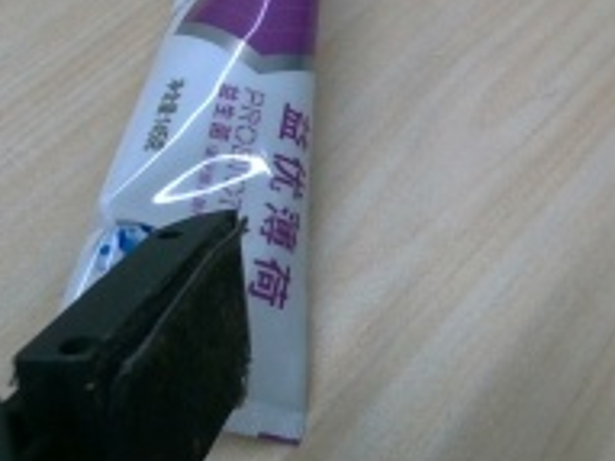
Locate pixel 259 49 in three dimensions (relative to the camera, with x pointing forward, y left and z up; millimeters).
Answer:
(136, 9, 34)

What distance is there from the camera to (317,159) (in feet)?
0.51

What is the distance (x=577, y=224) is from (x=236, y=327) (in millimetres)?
80

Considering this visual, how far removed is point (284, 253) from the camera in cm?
12.8

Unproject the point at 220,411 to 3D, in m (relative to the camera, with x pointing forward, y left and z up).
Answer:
(0.093, 0.010, -0.023)

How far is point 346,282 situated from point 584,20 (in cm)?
9.2

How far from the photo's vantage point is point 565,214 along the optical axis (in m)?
0.14

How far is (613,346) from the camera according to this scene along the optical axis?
12.7 cm

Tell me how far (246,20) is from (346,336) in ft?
0.21

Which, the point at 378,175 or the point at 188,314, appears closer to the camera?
the point at 188,314

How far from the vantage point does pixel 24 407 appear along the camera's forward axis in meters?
0.07

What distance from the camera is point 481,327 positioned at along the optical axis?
13.2cm

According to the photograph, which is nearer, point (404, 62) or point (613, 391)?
point (613, 391)

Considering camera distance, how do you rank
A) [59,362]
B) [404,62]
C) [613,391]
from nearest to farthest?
[59,362] → [613,391] → [404,62]

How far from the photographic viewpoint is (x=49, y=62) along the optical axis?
175 millimetres

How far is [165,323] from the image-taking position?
0.250 feet

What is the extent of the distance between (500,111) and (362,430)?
0.08 metres

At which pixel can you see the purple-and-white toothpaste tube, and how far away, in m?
(239,101), 0.131 m
